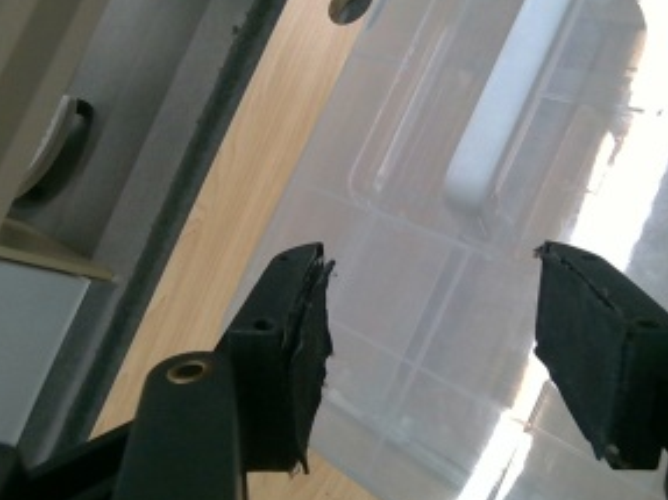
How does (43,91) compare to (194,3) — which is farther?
(194,3)

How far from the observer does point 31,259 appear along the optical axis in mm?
1360

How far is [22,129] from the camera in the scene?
4.192ft

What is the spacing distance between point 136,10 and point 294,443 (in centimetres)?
213.4

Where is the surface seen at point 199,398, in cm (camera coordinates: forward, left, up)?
(6.5, 1.7, -1.9)

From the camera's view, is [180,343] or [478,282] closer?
[478,282]

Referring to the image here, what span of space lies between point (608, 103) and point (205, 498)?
0.969 ft

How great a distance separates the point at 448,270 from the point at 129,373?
368mm

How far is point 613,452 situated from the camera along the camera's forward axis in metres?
0.073

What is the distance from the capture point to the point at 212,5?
1657mm

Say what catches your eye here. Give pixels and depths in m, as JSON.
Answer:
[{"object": "handle", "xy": [506, 103], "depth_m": 0.133}]

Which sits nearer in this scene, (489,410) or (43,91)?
(489,410)

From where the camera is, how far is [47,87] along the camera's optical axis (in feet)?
4.242

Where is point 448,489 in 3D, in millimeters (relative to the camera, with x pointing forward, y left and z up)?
(259, -60, -126)

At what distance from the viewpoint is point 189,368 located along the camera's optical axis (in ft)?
0.237

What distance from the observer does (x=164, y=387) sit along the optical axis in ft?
0.221

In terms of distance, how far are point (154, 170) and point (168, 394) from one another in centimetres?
162.4

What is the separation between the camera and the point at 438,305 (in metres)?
0.279
